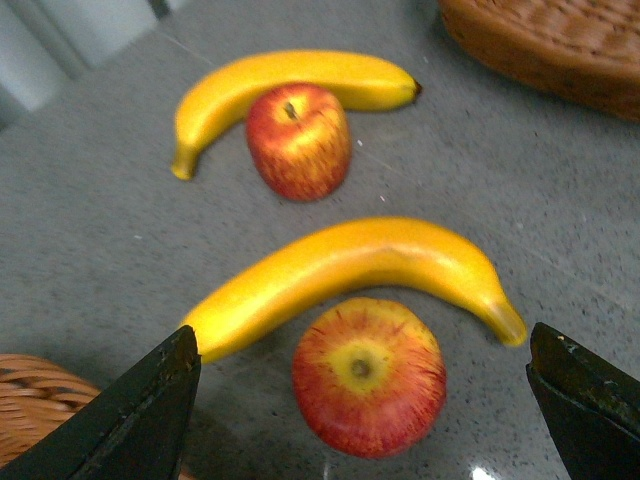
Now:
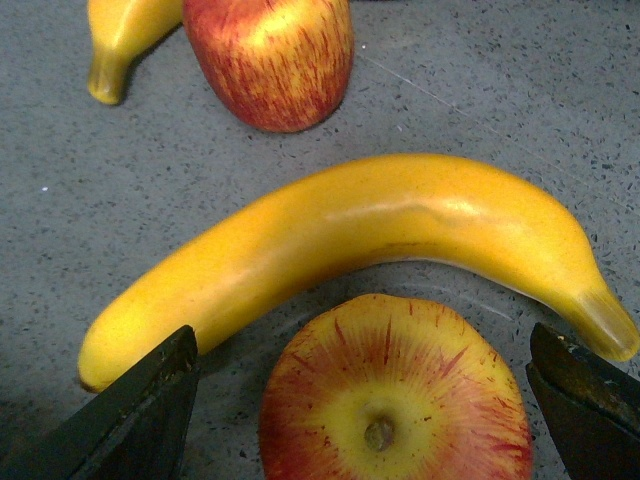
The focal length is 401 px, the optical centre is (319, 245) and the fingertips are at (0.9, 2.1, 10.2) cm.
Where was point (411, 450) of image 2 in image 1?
[376, 374]
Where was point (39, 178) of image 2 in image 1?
[134, 229]
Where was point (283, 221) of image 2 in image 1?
[305, 257]
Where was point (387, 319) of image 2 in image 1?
[365, 307]
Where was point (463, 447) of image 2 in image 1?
[403, 371]
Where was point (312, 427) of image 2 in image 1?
[322, 363]
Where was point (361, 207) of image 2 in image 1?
[354, 249]
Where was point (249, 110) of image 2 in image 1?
[283, 187]
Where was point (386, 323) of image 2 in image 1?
[364, 308]
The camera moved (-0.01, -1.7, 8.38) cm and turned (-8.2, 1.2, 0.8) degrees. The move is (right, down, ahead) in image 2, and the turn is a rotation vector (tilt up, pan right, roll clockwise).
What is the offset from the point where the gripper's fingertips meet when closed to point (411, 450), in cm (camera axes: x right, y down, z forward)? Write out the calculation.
Match in image 1: (376, 374)
Lens distortion: small
With the camera's turn undone = (376, 374) rotated by (8.2, -1.2, -0.8) degrees = (367, 312)
Shift in y = 312 - 450 = -138 px
Pixels from centre = 312 - 245 = 67 px
Depth = (focal length * move down - pixels from centre * move ahead) / shift = (401 * (-1.7) - 67 * 8.38) / (-138) = (-681.7 - 561.46) / (-138) = -1243.16 / (-138) = 9.0 cm
Right of the camera = (x - centre x) * depth / focal length = (411 - 319) * 9.0 / 401 = 2.1 cm
Down from the camera = (y - centre y) * depth / focal length = (450 - 245) * 9.0 / 401 = 4.6 cm
Offset = (right, down, depth) - fingertips = (2.1, 4.6, 9.0) - (0.9, 2.1, 10.2) = (1.2, 2.5, -1.2) cm
Would closing now pinch that exact spot? maybe
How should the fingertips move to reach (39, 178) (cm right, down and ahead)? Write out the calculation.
Match in image 1: (134, 229)
Lens distortion: small
With the camera's turn undone = (134, 229) rotated by (8.2, -1.2, -0.8) degrees = (120, 173)
Shift in x = 120 - 39 = 81 px
Pixels from centre = 120 - 319 = -199 px
Depth = (focal length * move right - pixels from centre * move ahead) / shift = (401 * (-0.01) - (-199) * 8.38) / 81 = (-4.01 - (-1667.62)) / 81 = 1663.61 / 81 = 20.5 cm
Right of the camera: about -14.5 cm
Down from the camera: about -3.5 cm
Offset = (right, down, depth) - fingertips = (-14.5, -3.5, 20.5) - (0.9, 2.1, 10.2) = (-15.4, -5.6, 10.3) cm
Would closing now pinch that exact spot? no
